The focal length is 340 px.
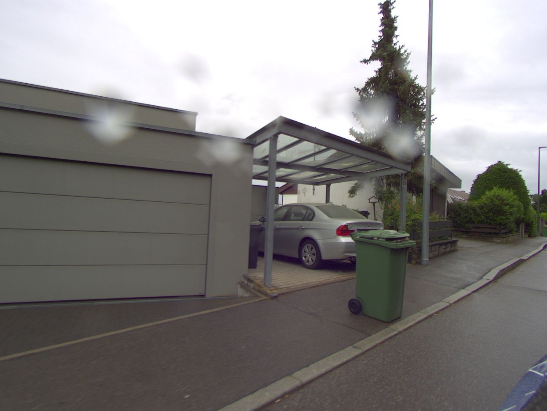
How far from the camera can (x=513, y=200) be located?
17437 millimetres

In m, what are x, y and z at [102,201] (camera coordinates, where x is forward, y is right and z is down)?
(5.48, -2.79, -0.05)

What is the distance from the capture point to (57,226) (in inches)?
205

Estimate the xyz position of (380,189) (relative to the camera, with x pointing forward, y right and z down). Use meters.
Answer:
(11.44, 3.57, -0.52)

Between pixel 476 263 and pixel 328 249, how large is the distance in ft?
14.2

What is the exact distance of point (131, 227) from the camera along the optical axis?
5.65 m

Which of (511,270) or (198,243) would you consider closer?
(198,243)

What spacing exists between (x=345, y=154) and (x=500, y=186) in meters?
18.2

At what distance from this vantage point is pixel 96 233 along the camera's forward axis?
17.8 feet

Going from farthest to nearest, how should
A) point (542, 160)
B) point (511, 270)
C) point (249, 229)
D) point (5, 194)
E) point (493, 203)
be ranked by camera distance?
point (542, 160), point (493, 203), point (511, 270), point (249, 229), point (5, 194)

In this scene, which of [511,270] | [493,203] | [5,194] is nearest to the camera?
[5,194]

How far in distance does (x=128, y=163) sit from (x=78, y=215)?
110 cm

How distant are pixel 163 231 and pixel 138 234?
0.40 meters

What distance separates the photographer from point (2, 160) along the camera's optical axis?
4.93 m

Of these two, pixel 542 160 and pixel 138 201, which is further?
pixel 542 160

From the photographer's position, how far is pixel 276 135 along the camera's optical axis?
5625 mm

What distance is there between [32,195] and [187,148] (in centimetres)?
245

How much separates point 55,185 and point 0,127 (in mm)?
1052

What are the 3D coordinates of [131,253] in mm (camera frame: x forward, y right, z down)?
(5634, -2376, 766)

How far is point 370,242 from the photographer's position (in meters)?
4.44

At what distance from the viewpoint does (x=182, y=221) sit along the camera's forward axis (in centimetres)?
599

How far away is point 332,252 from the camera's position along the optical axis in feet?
22.5

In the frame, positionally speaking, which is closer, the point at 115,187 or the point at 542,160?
the point at 115,187
